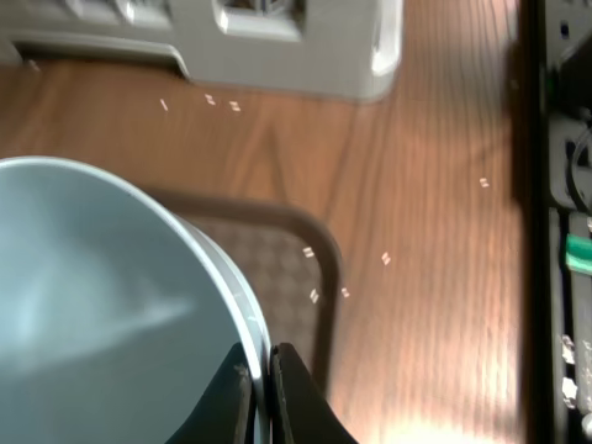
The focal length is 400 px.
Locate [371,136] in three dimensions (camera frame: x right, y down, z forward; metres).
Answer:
(0.060, -0.069, 0.329)

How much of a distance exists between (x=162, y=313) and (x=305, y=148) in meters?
0.220

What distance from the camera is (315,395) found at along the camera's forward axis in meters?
0.068

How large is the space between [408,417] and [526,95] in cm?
27.7

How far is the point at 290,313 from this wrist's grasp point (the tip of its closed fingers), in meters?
0.180

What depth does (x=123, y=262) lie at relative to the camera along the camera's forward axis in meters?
0.128

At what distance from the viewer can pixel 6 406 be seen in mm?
124

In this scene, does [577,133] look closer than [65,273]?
No

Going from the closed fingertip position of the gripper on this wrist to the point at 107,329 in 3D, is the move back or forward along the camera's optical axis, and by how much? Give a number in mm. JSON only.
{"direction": "forward", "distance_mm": 35}

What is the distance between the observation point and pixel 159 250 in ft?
0.410

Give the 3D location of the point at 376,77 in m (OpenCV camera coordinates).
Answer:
(0.062, -0.113, 0.316)

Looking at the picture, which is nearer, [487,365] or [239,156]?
[487,365]

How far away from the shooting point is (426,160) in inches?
12.75

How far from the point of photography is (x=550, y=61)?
1.077 feet

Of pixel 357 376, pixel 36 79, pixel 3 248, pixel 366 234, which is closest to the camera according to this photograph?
pixel 3 248

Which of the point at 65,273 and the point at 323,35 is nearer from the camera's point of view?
the point at 65,273

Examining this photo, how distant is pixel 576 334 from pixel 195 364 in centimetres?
25.3

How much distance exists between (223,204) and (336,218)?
0.084 m

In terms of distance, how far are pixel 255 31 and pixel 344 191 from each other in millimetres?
133

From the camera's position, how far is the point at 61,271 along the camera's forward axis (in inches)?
5.09

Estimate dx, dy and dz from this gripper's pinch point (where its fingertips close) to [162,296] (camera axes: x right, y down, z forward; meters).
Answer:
(-0.035, -0.010, 0.033)

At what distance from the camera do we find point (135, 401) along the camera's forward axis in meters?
0.125

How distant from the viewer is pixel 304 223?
28.7cm

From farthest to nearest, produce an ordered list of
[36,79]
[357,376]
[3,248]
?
[36,79], [357,376], [3,248]

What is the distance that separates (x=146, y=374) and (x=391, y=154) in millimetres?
255

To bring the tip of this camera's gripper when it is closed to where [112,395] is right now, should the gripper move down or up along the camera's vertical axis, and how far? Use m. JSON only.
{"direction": "down", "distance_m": 0.023}

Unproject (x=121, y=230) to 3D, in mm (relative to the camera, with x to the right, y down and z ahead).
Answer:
(-55, 3, 121)
